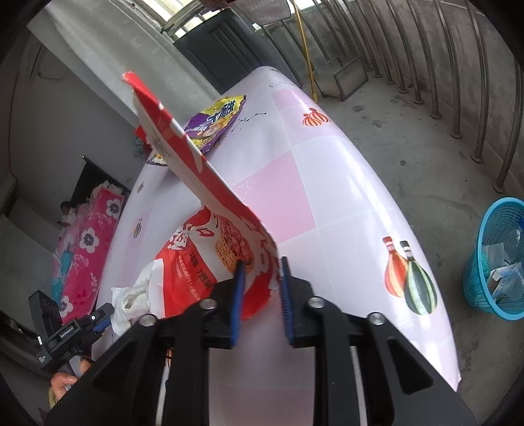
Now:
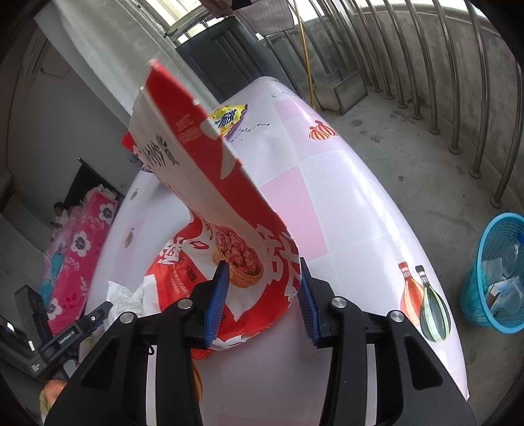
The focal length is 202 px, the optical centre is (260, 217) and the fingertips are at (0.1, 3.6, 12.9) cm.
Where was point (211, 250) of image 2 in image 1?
[216, 238]
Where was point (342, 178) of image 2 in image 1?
[331, 162]
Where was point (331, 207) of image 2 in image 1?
[320, 189]
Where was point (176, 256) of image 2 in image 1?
[184, 242]
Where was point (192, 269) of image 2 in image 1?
[195, 255]
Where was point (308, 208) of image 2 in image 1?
[299, 190]
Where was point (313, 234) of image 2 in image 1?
[302, 212]
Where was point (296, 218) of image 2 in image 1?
[287, 200]
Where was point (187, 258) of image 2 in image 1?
[192, 244]
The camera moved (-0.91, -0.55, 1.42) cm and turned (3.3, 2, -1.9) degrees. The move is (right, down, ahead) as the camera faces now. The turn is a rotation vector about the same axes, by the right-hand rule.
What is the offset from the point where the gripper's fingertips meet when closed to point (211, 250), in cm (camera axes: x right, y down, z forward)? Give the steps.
In image 1: (216, 238)
Lens distortion: small
Without the rotation = (216, 238) rotated by (-3.3, -2, 1.9) degrees = (207, 248)
Disparity in x = 207 − 211 = -4 px, too small to triangulate
Estimated depth ≈ 16.2 cm
Right of the camera ≈ -4.0 cm
Down from the camera ≈ 2.8 cm
From the fingertips = (right, down, depth) − fingertips = (-4.0, 2.8, 16.2) − (0.1, 3.6, 12.9) = (-4.1, -0.8, 3.3) cm
If I closed now, would that point be between the fingertips? no
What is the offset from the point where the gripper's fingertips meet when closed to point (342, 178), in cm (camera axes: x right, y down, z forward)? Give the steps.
In image 1: (331, 162)
Lens distortion: small
Without the rotation = (331, 162) rotated by (-3.3, -2, 1.9) degrees = (324, 177)
Disparity in x = 324 − 342 = -18 px
Pixels from centre = 324 − 260 = 64 px
Depth = (focal length × move right − pixels from centre × move ahead) ÷ disparity = (202 × (-0.91) − 64 × 1.42) ÷ (-18) = (-183.82 − 90.88) ÷ (-18) = -274.7 ÷ (-18) = 15.3 cm
Right of the camera ≈ 6.7 cm
Down from the camera ≈ -3.2 cm
From the fingertips = (right, down, depth) − fingertips = (6.7, -3.2, 15.3) − (0.1, 3.6, 12.9) = (6.6, -6.8, 2.4) cm
If I closed now, would that point be between the fingertips? no
